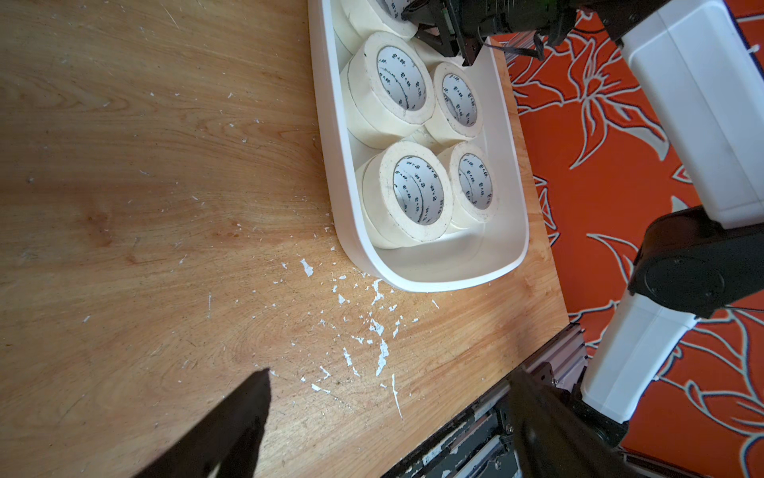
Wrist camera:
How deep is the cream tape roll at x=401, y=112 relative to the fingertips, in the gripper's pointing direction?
About 28.0cm
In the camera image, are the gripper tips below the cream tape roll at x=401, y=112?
Yes
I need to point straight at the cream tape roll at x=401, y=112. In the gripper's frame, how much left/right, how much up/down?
Right: 2.0cm, up: 6.4cm
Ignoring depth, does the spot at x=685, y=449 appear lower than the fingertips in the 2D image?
Yes
